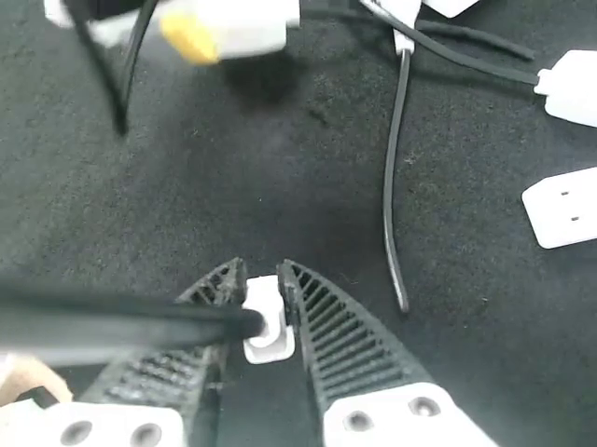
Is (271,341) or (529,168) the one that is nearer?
(271,341)

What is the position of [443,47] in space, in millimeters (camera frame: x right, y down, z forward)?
(80, -90, 226)

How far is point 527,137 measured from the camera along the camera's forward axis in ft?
0.70

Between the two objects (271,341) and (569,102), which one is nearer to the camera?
(271,341)

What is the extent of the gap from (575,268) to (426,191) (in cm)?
7.5

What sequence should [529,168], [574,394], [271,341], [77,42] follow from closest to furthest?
[271,341]
[574,394]
[529,168]
[77,42]

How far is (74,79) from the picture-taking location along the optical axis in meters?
0.25

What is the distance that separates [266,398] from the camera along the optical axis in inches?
7.71

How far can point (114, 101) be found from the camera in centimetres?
24.1

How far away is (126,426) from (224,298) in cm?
4.5

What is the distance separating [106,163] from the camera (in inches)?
9.14

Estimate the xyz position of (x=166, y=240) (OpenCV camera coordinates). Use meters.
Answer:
(-0.065, 0.012, 0.218)

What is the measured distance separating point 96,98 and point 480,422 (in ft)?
0.84

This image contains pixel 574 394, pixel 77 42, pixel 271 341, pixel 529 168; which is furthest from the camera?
pixel 77 42

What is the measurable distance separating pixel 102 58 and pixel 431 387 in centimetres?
25.1

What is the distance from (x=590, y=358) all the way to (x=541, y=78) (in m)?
0.13

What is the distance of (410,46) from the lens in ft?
0.75

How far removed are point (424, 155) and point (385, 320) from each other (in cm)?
8.5

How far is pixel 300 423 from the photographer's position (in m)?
0.19

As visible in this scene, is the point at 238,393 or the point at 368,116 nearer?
the point at 238,393

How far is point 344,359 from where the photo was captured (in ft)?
0.30

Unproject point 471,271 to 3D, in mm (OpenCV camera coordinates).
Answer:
(84, 26, 201)

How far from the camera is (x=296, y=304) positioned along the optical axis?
0.375 ft
